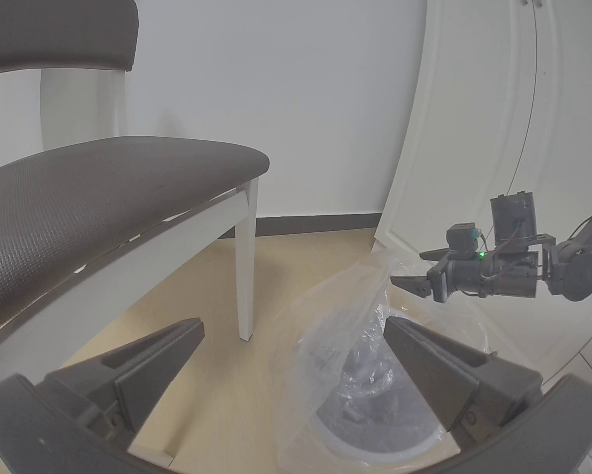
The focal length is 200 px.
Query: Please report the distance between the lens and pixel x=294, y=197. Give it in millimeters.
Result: 841 mm
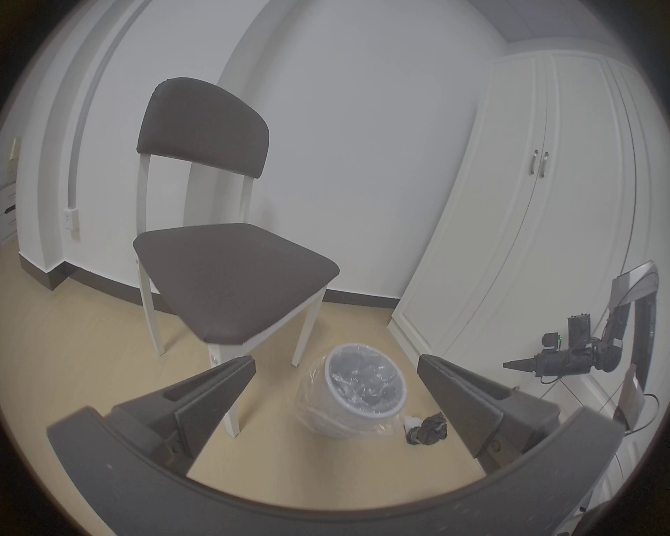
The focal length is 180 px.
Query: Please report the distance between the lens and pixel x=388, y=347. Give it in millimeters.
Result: 913 mm
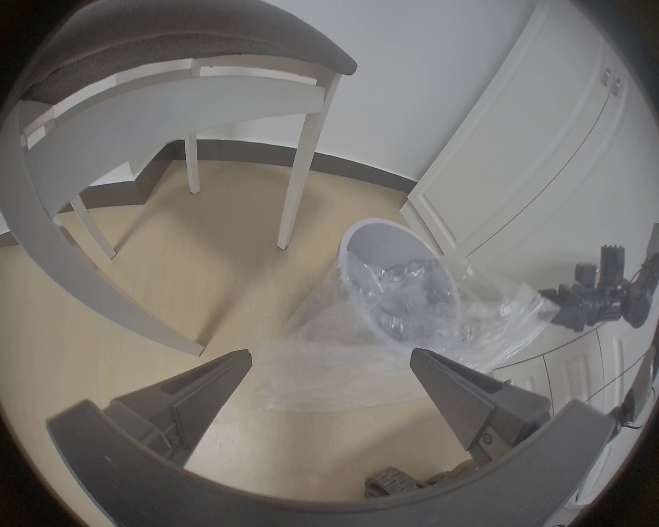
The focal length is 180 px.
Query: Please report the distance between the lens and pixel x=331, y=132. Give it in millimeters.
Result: 645 mm
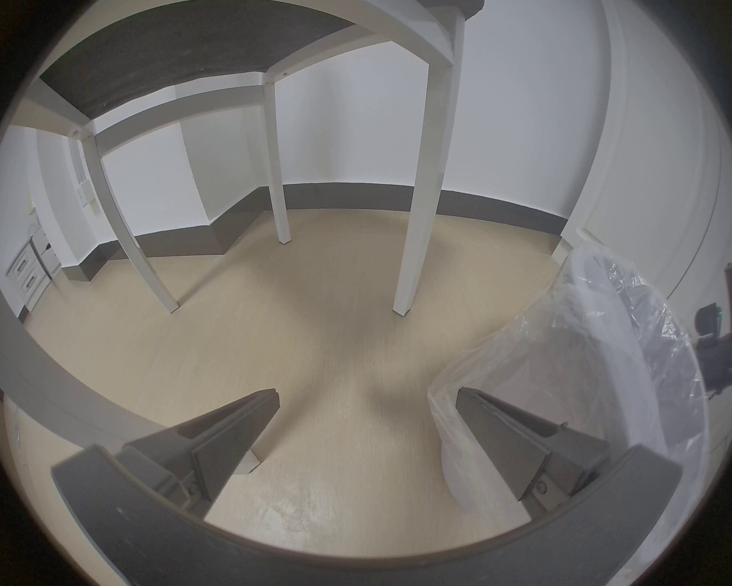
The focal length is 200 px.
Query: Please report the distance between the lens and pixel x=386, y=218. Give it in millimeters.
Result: 626 mm
